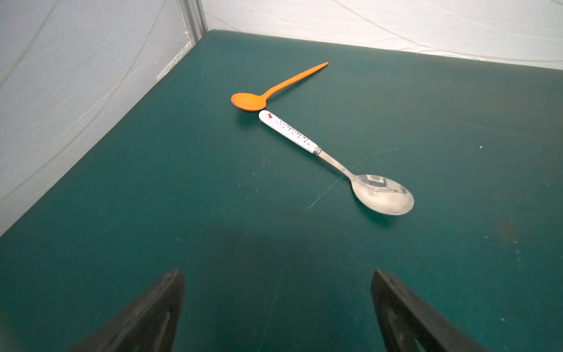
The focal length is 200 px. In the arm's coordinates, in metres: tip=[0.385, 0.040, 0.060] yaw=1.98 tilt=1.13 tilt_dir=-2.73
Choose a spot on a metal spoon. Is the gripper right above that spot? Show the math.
Metal spoon: at (382, 194)
Spot straight below the gripper: (279, 298)
Error right in the image ~ 0.087 m
Error up in the image ~ 0.068 m
Image right, in the arm's axes = (cos(yaw), sin(yaw)) = (cos(1.98), sin(1.98)) = (-0.398, 0.917)
Image up, in the arm's axes = (-sin(yaw), cos(yaw)) = (-0.917, -0.398)
Move = error right * image right + error up * image up = 0.087 * (-0.398, 0.917) + 0.068 * (-0.917, -0.398) = (-0.097, 0.053) m
New position = tip + move = (0.385, 0.040) + (-0.097, 0.053) = (0.288, 0.093) m
Length of the move = sqrt((-0.097)**2 + 0.053**2) = 0.111 m
Lined up (within 0.02 m)? 0.111 >= 0.02, so no
